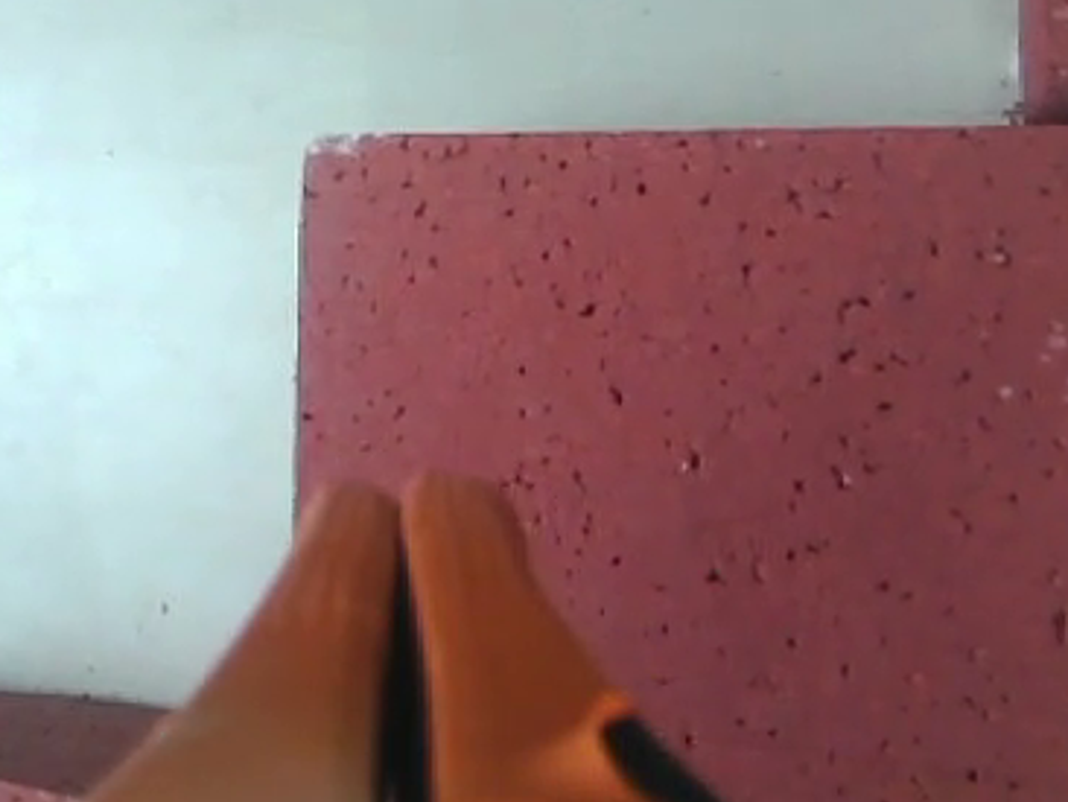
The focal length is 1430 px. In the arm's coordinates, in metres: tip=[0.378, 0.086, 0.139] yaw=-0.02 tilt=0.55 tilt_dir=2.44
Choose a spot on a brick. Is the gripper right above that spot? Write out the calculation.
Brick: pixel (827, 473)
Spot straight below the gripper: (700, 404)
Gap right in the image ≈ 0.019 m
Gap up in the image ≈ -0.009 m
Image right, in the arm's axes = (cos(yaw), sin(yaw)) = (cos(-0.02), sin(-0.02)) = (1.000, -0.020)
Image up, in the arm's axes = (-sin(yaw), cos(yaw)) = (0.020, 1.000)
Move = gap right · image right + gap up · image up = 0.019 · (1.000, -0.020) + (-0.009) · (0.020, 1.000) = (0.019, -0.009) m
Goal = tip + move = (0.378, 0.086) + (0.019, -0.009) = (0.397, 0.077) m
Length of the move = √(0.019² + (-0.009)²) = 0.021 m
Lined up (within 0.02 m)? 0.021 ≥ 0.02, so no
